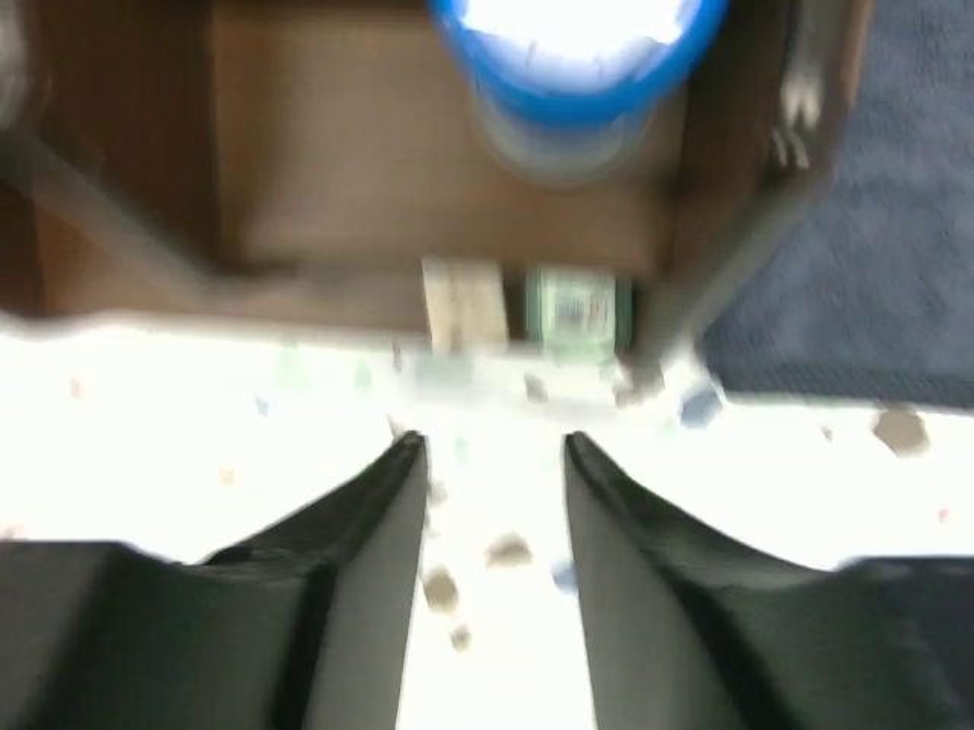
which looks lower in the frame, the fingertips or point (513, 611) point (513, 611)
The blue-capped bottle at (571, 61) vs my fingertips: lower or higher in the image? higher
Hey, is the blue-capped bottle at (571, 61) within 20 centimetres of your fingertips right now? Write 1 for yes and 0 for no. 1
